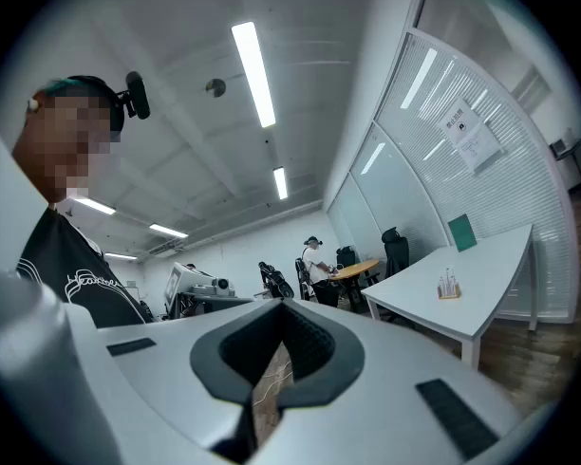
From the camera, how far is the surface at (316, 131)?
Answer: 285.1 centimetres
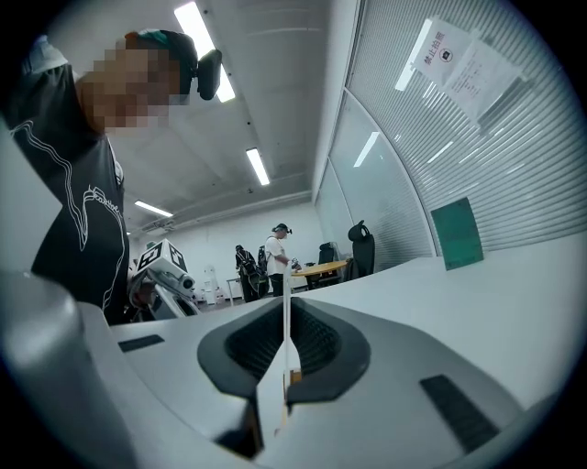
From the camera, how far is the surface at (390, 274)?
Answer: 68.1 centimetres
